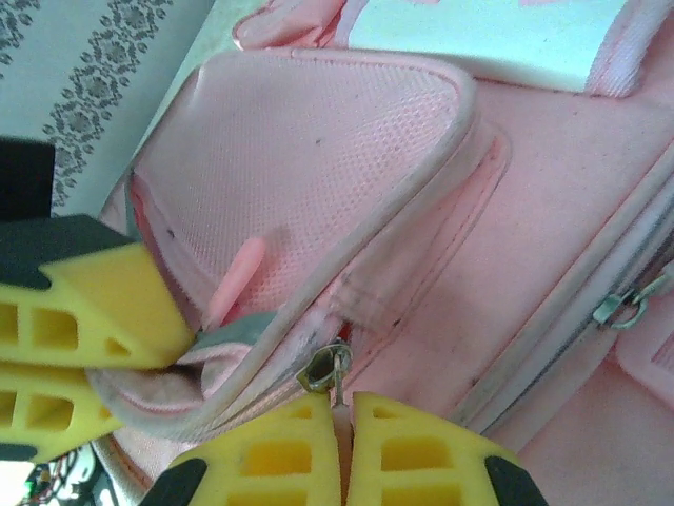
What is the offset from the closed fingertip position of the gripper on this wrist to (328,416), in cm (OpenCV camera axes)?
(-0.2, -0.5, -1.6)

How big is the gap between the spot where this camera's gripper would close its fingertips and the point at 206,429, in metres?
0.034

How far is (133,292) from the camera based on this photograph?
0.111 meters

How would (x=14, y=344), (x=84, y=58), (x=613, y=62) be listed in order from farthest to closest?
1. (x=84, y=58)
2. (x=613, y=62)
3. (x=14, y=344)

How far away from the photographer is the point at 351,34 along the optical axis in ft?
0.592

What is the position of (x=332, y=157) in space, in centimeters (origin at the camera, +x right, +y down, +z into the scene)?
(-0.2, -3.2, 13.1)

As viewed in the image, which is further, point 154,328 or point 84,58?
point 84,58

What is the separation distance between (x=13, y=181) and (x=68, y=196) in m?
0.602

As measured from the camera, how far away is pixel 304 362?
0.096 m

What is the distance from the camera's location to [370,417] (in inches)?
3.06

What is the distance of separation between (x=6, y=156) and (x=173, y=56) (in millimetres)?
630

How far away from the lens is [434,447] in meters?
0.069

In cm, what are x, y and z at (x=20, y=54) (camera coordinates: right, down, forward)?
(-42.8, -27.4, 55.4)

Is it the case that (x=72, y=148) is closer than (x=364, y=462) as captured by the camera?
No

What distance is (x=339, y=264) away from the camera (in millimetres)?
100

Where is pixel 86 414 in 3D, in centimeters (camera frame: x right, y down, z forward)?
(-6.6, 4.1, 10.8)

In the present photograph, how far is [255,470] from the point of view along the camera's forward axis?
0.228ft

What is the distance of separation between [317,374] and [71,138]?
0.689m

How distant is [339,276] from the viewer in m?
0.099

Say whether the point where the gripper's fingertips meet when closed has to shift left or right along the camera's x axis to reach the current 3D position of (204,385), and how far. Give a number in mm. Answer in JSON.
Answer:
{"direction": "left", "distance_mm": 35}

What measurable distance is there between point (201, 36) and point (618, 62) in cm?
61.7

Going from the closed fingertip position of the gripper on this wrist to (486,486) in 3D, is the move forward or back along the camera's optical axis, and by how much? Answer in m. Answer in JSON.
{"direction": "back", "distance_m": 0.036}

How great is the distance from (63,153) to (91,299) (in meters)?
0.651

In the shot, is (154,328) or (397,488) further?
(154,328)

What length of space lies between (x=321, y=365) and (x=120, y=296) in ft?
0.183

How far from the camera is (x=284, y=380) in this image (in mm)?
95

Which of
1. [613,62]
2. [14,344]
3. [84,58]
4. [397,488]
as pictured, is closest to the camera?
[397,488]
